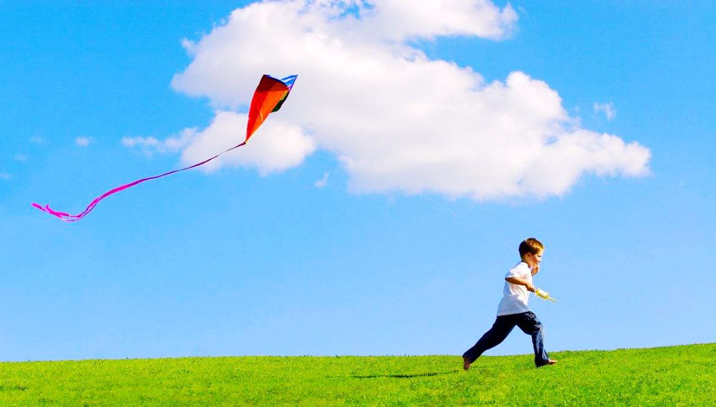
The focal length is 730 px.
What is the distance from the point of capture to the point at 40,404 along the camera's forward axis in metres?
14.6

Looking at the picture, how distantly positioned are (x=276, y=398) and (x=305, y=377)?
248 centimetres

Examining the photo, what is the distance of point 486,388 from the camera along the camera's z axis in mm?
12555

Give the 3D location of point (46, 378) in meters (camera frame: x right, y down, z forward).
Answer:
(-7.52, 4.25, 17.72)

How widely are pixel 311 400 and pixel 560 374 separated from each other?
4.62 m

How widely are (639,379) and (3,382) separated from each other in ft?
46.5

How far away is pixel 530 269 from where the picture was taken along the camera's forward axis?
14.8 meters

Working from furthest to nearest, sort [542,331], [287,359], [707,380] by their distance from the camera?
[287,359], [542,331], [707,380]

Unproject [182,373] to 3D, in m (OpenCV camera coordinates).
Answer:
(-4.22, 4.10, 17.62)

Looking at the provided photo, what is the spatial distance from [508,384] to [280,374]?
617 centimetres

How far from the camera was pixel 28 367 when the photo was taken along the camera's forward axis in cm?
1972

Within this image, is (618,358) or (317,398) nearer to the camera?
(317,398)

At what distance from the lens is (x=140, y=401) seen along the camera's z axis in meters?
14.4

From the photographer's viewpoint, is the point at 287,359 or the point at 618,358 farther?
the point at 287,359

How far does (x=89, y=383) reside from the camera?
1667 cm

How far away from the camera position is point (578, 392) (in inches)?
457

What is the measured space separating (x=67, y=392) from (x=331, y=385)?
19.1 ft

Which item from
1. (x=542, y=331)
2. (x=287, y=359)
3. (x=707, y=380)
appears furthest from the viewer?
(x=287, y=359)

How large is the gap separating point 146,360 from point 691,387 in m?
14.6

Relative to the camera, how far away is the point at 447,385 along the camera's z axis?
1338 centimetres

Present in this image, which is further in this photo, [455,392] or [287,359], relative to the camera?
[287,359]

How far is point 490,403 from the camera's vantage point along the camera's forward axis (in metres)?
11.3

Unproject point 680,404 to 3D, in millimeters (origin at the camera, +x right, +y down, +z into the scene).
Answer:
(4607, 2879, 10469)
